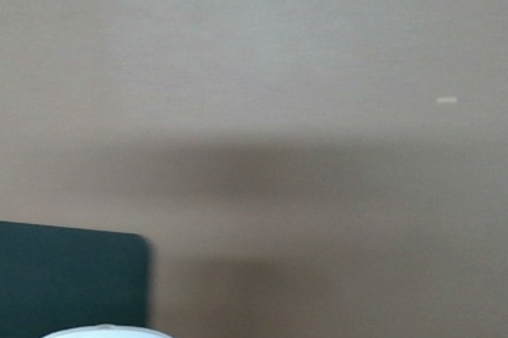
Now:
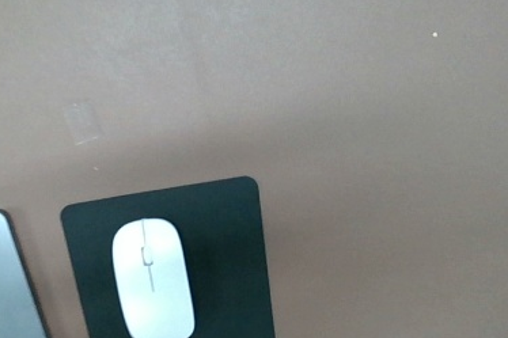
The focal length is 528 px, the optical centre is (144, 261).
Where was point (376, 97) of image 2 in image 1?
[340, 169]
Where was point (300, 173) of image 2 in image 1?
[214, 247]
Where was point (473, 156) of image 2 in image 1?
[458, 285]
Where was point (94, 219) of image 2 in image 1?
out of view
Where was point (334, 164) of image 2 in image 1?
[263, 248]
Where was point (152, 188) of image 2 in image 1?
[14, 217]
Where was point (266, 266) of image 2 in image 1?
out of view
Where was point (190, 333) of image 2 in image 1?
out of view
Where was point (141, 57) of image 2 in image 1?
[24, 36]
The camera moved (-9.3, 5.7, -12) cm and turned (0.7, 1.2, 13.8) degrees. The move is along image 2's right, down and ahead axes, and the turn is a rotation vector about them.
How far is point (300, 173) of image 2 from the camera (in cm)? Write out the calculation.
Same point in image 1: (214, 247)
Lens distortion: small
Without the rotation = (214, 247) rotated by (-0.7, -1.2, -13.8) degrees = (198, 238)
Parallax in x = 198 - 300 = -102 px
Pixels from centre = 198 - 144 = 54 px
Depth = (focal length · move right - pixels from centre · move ahead) / parallax = (528 · (-9.3) - 54 · (-12)) / (-102) = (-4910.4 - (-648)) / (-102) = -4262.4 / (-102) = 41.8 cm
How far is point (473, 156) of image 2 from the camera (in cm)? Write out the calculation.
Same point in image 1: (458, 285)
Lens distortion: small
Without the rotation = (458, 285) rotated by (-0.7, -1.2, -13.8) degrees = (441, 218)
Parallax in y = 218 - 156 = 62 px
Pixels from centre = 218 - 261 = -43 px
Depth = (focal length · move down - pixels from centre · move ahead) / parallax = (528 · 5.7 - (-43) · (-12)) / 62 = (3009.6 - 516) / 62 = 2493.6 / 62 = 40.2 cm
